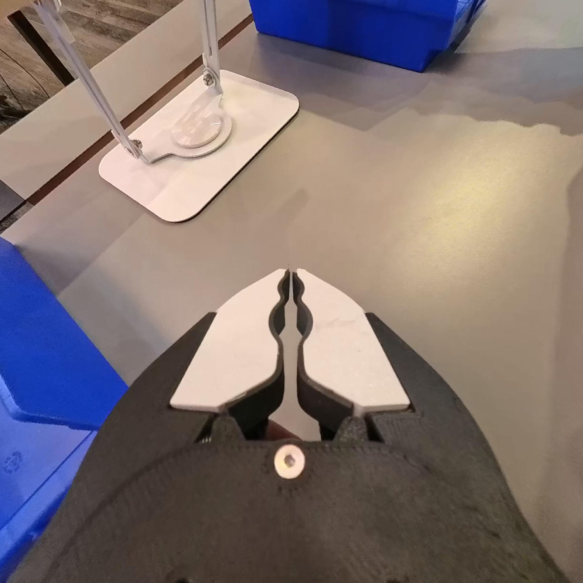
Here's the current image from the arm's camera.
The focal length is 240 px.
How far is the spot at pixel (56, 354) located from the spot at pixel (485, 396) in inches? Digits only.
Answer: 11.4
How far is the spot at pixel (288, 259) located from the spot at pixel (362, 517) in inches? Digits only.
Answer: 7.8
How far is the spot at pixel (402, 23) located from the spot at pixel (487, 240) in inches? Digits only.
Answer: 10.3
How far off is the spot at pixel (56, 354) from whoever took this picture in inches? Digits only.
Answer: 6.2
